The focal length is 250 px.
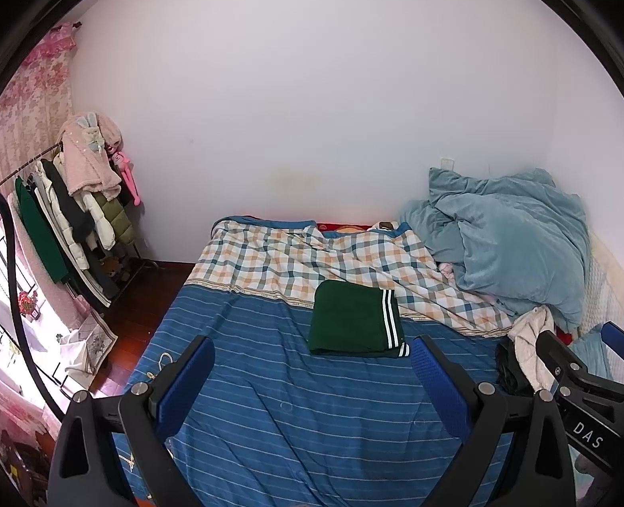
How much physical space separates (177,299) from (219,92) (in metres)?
0.97

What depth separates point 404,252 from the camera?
0.97m

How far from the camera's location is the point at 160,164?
3.828ft

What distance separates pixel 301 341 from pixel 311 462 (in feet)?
1.30

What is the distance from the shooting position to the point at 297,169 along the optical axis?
115.2 centimetres

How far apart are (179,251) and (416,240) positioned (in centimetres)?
150.2

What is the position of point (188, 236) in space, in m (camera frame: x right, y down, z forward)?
(-0.812, -0.118, 1.462)

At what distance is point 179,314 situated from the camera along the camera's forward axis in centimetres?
81.3

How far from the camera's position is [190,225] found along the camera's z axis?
4.618ft

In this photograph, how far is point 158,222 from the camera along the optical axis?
4.645 feet

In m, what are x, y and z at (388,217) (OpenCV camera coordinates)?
(0.403, -0.195, 1.235)

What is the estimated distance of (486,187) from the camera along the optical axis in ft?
2.92

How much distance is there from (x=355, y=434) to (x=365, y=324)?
1.196ft

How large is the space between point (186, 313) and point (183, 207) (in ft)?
2.61

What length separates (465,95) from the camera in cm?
78.3

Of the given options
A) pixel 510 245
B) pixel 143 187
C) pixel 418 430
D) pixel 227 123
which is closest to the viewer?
pixel 418 430

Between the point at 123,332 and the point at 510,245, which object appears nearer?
the point at 510,245

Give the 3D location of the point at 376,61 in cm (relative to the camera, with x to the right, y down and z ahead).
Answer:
(27.8, -83.4, 77.9)

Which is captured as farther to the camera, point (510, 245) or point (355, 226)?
point (355, 226)

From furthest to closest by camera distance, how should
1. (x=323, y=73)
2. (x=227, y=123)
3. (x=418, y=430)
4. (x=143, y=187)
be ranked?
(x=143, y=187) > (x=227, y=123) > (x=323, y=73) > (x=418, y=430)

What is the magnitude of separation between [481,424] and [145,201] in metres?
1.77

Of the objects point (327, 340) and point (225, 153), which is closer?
point (327, 340)

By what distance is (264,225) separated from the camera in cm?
125.3
